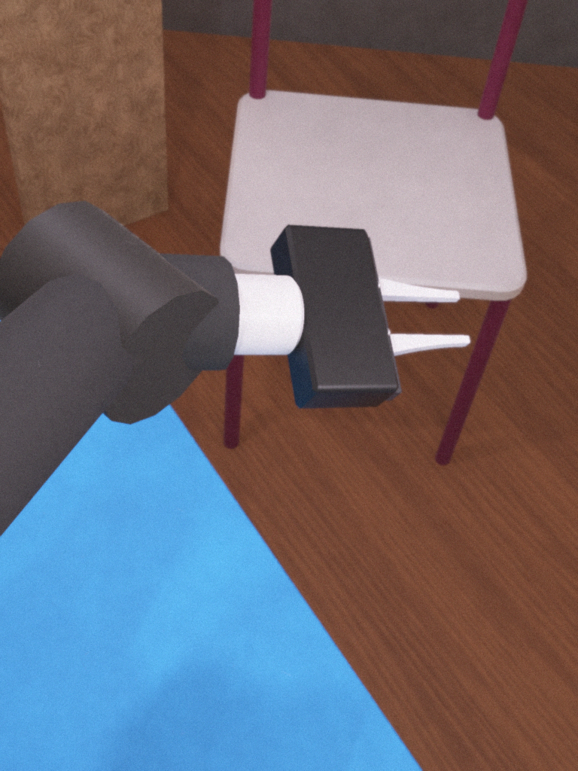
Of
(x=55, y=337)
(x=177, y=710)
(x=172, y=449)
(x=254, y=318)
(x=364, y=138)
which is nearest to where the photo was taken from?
(x=55, y=337)

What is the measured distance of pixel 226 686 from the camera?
74.6cm

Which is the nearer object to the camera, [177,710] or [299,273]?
[299,273]

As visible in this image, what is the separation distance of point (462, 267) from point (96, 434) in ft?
2.191

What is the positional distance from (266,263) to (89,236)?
80.1cm

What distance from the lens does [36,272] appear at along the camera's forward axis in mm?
525

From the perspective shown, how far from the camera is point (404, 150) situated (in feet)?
4.931

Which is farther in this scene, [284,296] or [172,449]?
[172,449]

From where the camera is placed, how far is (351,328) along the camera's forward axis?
0.597 m

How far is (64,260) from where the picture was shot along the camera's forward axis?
0.523 meters

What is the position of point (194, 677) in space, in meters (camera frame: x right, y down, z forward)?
(-0.074, 0.230, 0.749)

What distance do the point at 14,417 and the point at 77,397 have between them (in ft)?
0.153

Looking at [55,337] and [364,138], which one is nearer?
[55,337]

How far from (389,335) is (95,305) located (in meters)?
0.206

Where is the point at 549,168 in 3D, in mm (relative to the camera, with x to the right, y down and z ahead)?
(615, -512, 2239)

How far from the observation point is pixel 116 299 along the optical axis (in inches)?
20.00

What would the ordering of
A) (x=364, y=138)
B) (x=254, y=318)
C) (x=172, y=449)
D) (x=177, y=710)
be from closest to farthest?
(x=254, y=318) < (x=177, y=710) < (x=172, y=449) < (x=364, y=138)

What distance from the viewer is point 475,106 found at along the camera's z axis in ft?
7.765

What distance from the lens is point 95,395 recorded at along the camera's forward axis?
47.3 cm

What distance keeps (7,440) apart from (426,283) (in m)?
0.994

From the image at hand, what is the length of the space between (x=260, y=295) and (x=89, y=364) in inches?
5.45

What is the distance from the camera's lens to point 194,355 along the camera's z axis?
55.5 cm

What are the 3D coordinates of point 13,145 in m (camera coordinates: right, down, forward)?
(-0.499, -0.433, 1.718)
